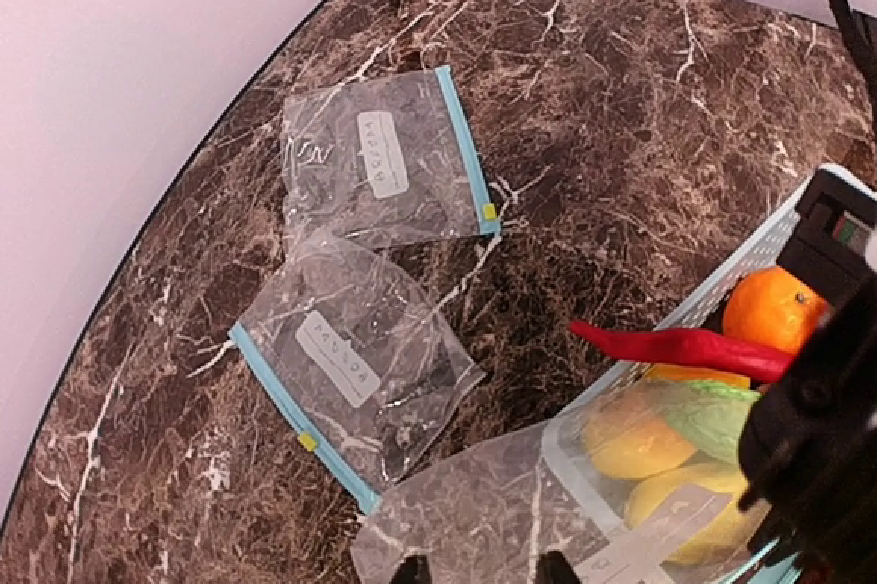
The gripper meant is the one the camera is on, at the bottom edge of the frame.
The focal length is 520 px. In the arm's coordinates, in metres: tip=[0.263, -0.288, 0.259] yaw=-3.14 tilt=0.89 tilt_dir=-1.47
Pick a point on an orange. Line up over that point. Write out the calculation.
Orange: at (773, 309)
Spot straight below the gripper: (531, 553)
Offset right in the picture ≈ 0.160 m
Offset up in the picture ≈ 0.129 m
Picture right, in the arm's axes = (cos(yaw), sin(yaw)) = (cos(-3.14), sin(-3.14)) = (-1.000, -0.002)
Picture up, in the arm's axes = (-sin(yaw), cos(yaw)) = (0.002, -1.000)
Move = offset right × picture right + offset up × picture up = 0.160 × (-1.000, -0.002) + 0.129 × (0.002, -1.000) = (-0.160, -0.129) m
Target = tip + move = (0.263, -0.288) + (-0.160, -0.129) = (0.103, -0.417) m
Distance to move = √((-0.160)² + (-0.129)²) = 0.206 m
Already lined up (within 0.02 m)? 0.206 ≥ 0.02, so no
